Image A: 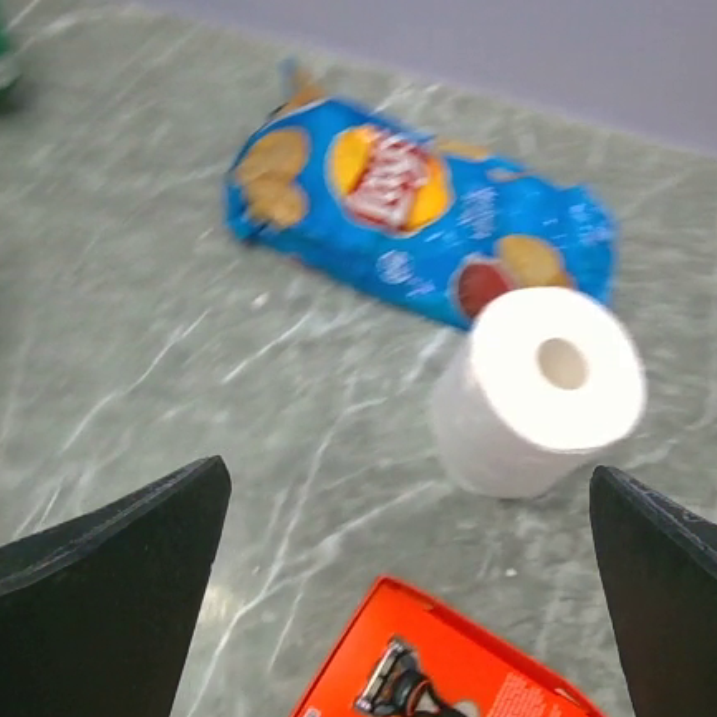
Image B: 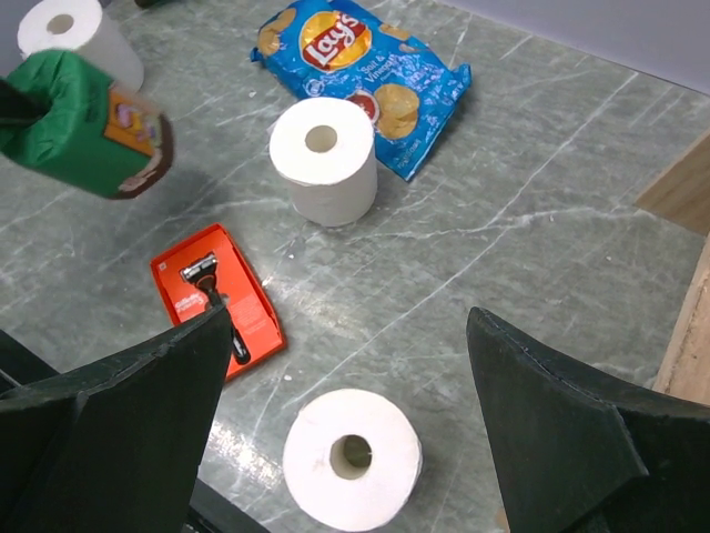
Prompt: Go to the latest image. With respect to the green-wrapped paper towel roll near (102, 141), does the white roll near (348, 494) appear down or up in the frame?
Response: down

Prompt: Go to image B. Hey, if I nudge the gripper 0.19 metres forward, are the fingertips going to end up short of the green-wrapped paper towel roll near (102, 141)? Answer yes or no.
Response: yes

